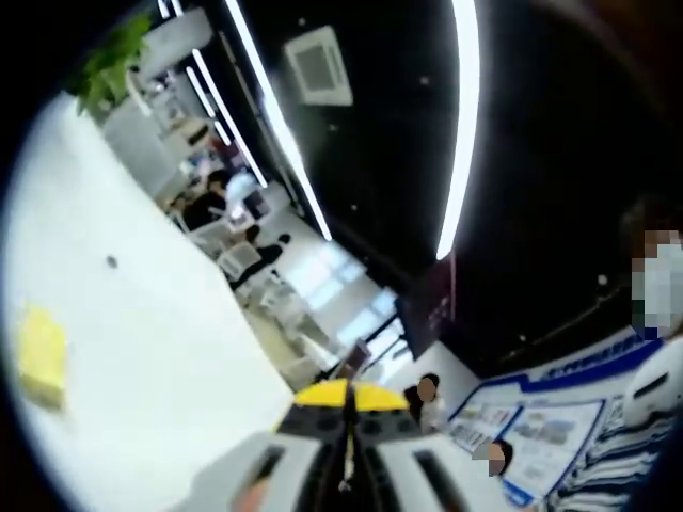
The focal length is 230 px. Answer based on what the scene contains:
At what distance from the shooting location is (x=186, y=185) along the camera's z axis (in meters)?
2.054

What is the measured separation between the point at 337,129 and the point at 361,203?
132.0cm

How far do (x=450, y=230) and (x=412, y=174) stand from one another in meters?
0.869

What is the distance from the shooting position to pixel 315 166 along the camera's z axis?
3.632m

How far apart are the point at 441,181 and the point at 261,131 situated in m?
4.045

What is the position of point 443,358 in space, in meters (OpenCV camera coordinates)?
(1.791, 1.544, 3.866)

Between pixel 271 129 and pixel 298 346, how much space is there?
4.528m

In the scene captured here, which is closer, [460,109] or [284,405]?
[284,405]

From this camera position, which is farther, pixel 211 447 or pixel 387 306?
pixel 387 306

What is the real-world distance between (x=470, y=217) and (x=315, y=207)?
331.4 cm

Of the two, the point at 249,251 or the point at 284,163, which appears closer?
the point at 249,251

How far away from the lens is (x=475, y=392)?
3.315 meters

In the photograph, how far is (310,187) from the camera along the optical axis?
415.6cm

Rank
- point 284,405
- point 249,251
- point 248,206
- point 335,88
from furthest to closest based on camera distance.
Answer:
1. point 248,206
2. point 249,251
3. point 335,88
4. point 284,405

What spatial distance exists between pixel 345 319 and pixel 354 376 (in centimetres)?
348.2

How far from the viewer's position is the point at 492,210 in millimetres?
1797

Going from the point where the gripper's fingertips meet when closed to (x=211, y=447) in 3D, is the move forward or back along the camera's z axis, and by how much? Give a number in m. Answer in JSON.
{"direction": "forward", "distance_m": 0.097}

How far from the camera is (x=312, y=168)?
3752mm

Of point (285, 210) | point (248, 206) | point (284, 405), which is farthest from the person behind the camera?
point (285, 210)

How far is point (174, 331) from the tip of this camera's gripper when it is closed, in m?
0.455

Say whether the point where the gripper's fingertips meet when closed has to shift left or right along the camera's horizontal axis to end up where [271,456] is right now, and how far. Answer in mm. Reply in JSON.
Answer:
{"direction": "left", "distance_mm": 22}

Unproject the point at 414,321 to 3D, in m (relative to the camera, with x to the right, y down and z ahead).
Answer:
(0.269, 0.179, 0.903)

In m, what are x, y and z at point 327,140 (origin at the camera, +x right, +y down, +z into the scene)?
(-0.350, -2.070, 2.867)

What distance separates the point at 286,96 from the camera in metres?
2.556

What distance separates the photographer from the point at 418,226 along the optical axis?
116.26 inches

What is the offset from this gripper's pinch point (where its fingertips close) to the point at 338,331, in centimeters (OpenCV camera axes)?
(-22.6, 97.6, 418.9)

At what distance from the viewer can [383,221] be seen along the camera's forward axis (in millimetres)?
3472
